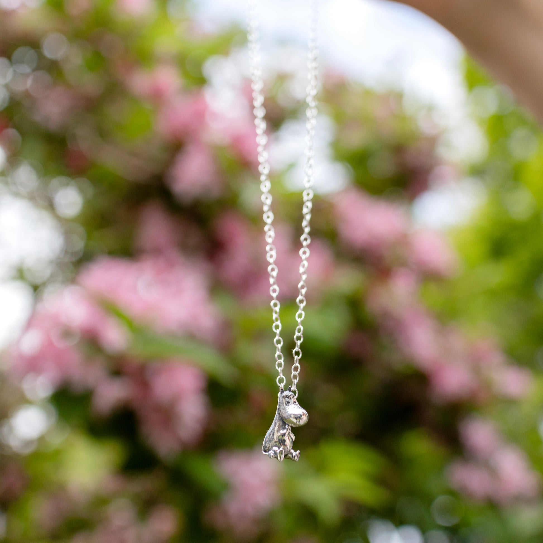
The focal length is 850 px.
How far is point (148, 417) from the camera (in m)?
0.233
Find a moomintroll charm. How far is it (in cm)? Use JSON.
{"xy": [283, 427], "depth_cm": 18.7}
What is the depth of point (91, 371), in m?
0.228
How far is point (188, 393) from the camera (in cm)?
22.7
